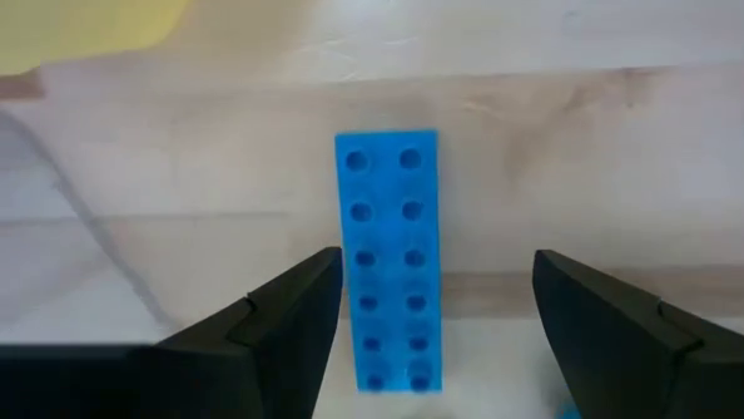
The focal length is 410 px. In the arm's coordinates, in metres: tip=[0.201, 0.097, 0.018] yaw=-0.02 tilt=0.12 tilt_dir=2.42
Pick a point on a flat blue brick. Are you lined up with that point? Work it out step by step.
Flat blue brick: at (387, 262)
Where the gripper would land: (441, 234)
Error right in the image ≈ -0.018 m
Error up in the image ≈ -0.010 m
Image right, in the arm's axes = (cos(yaw), sin(yaw)) = (cos(-0.02), sin(-0.02)) = (1.000, -0.020)
Image up, in the arm's axes = (-sin(yaw), cos(yaw)) = (0.020, 1.000)
Move = error right · image right + error up · image up = -0.018 · (1.000, -0.020) + (-0.010) · (0.020, 1.000) = (-0.018, -0.010) m
Target = tip + move = (0.201, 0.097) + (-0.018, -0.010) = (0.183, 0.087) m
Distance to move = √((-0.018)² + (-0.010)²) = 0.021 m
Lined up (within 0.02 m)? 0.021 ≥ 0.02, so no
